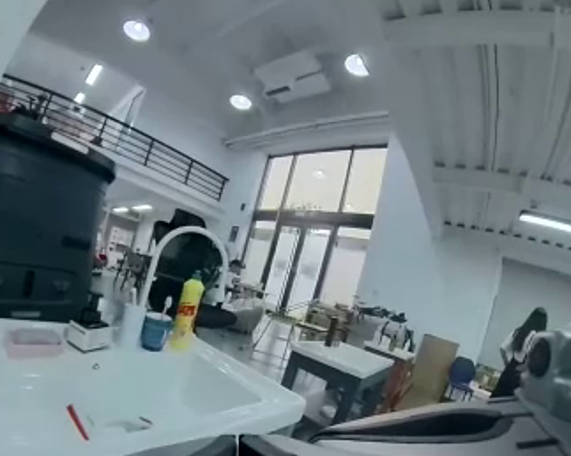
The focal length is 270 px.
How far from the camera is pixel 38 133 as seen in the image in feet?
1.89

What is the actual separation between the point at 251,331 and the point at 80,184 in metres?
2.90

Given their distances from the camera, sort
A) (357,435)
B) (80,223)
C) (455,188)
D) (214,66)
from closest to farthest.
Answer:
(357,435) → (80,223) → (455,188) → (214,66)

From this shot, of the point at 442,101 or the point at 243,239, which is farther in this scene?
the point at 243,239

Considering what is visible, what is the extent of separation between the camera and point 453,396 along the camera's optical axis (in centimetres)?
336.1

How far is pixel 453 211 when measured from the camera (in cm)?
403.1

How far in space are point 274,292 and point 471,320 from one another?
391.6cm

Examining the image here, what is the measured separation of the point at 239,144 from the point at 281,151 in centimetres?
110.4

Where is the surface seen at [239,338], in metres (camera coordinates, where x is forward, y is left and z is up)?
(2.928, 0.525, -1.295)

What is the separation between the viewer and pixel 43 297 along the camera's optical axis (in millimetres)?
622

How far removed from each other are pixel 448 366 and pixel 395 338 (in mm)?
2459

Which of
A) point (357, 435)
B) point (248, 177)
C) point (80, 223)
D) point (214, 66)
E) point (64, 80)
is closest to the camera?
point (357, 435)

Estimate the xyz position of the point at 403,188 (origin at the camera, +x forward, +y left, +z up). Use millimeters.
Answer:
(5105, -2209, 801)

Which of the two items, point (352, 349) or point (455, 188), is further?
point (455, 188)

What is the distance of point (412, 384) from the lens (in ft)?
12.14

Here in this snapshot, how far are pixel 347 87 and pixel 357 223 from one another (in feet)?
9.09

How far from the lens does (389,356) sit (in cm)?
205.3

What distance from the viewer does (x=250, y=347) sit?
9.133ft

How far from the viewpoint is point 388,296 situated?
15.109ft

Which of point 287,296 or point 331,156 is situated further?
point 331,156

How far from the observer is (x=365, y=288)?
484.5 centimetres

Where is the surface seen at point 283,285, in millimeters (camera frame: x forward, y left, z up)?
(5922, 21, -1270)

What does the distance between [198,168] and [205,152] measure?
47.7 centimetres
